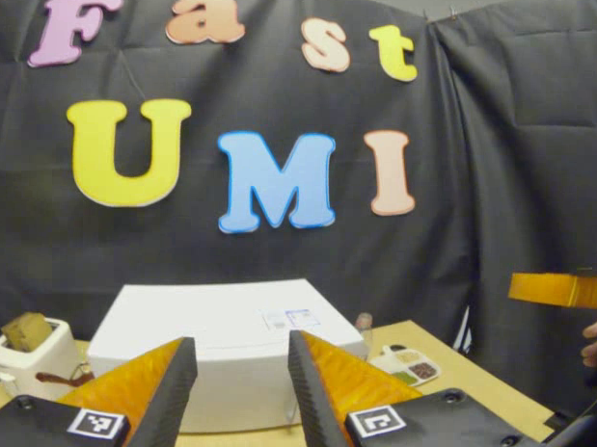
The z-distance from the camera to the surface at (234, 213) is 852 mm.
Along the camera's viewing axis, the surface at (82, 244) is 675 mm out.
The estimated depth of the microwave near (218, 338) from the camera is 447 mm.
The straight-line distance between the microwave near (218, 338) and the surface at (234, 213) is 475 mm.
The estimated distance from the surface at (82, 244) to the surface at (415, 51) is 1472 mm.
